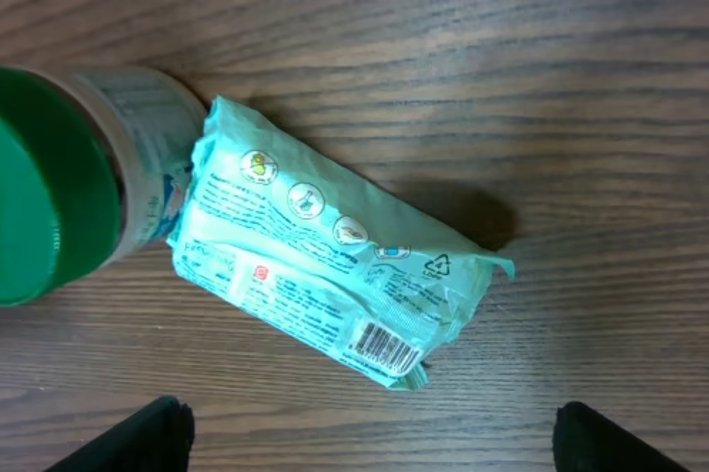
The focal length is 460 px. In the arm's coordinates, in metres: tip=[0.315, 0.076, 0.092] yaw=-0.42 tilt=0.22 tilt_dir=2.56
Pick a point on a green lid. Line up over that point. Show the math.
Green lid: at (23, 186)
Spot straight below the gripper: (429, 271)
Error right in the picture ≈ -0.098 m
Error up in the picture ≈ 0.040 m
Picture right, in the arm's axes = (cos(yaw), sin(yaw)) = (cos(-0.42), sin(-0.42)) = (0.913, -0.408)
Picture up, in the arm's axes = (-sin(yaw), cos(yaw)) = (0.408, 0.913)
Move = error right · picture right + error up · picture up = -0.098 · (0.913, -0.408) + 0.040 · (0.408, 0.913) = (-0.073, 0.077) m
Target = tip + move = (0.315, 0.076) + (-0.073, 0.077) = (0.242, 0.153) m
Distance to move = √((-0.073)² + 0.077²) = 0.106 m
Already lined up (within 0.02 m)? 0.106 ≥ 0.02, so no
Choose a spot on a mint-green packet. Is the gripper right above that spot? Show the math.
Mint-green packet: at (296, 241)
Spot straight below the gripper: (429, 271)
Error right in the picture ≈ -0.048 m
Error up in the picture ≈ 0.009 m
Picture right, in the arm's axes = (cos(yaw), sin(yaw)) = (cos(-0.42), sin(-0.42)) = (0.913, -0.408)
Picture up, in the arm's axes = (-sin(yaw), cos(yaw)) = (0.408, 0.913)
Move = error right · picture right + error up · picture up = -0.048 · (0.913, -0.408) + 0.009 · (0.408, 0.913) = (-0.040, 0.028) m
Target = tip + move = (0.315, 0.076) + (-0.040, 0.028) = (0.275, 0.104) m
Distance to move = √((-0.040)² + 0.028²) = 0.049 m
Lined up (within 0.02 m)? 0.049 ≥ 0.02, so no
